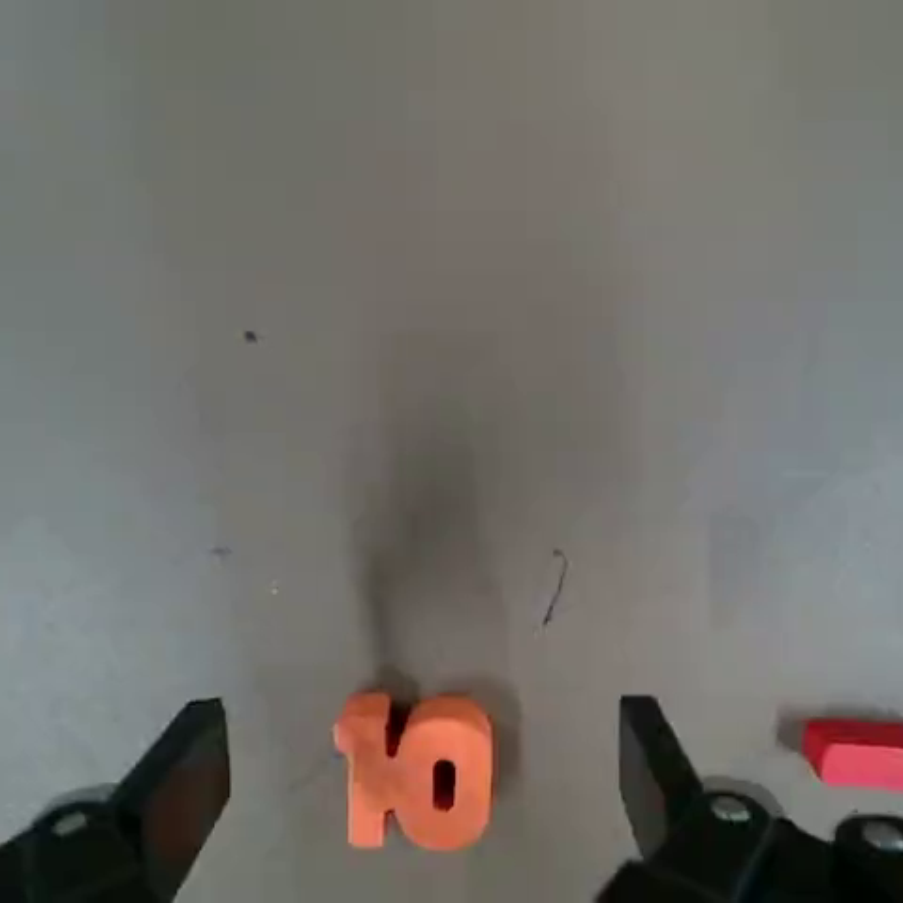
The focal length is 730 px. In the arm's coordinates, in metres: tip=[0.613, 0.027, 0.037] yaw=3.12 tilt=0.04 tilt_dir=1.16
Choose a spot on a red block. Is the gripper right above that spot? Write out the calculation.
Red block: pixel (853, 753)
Where the gripper would land: (438, 646)
Error right in the image ≈ 0.104 m
Error up in the image ≈ -0.025 m
Image right, in the arm's axes = (cos(yaw), sin(yaw)) = (cos(3.12), sin(3.12)) = (-1.000, 0.022)
Image up, in the arm's axes = (-sin(yaw), cos(yaw)) = (-0.022, -1.000)
Move = error right × image right + error up × image up = 0.104 × (-1.000, 0.022) + (-0.025) × (-0.022, -1.000) = (-0.103, 0.027) m
Target = tip + move = (0.613, 0.027) + (-0.103, 0.027) = (0.510, 0.054) m
Length of the move = √((-0.103)² + 0.027²) = 0.106 m
Lined up (within 0.02 m)? 0.106 ≥ 0.02, so no
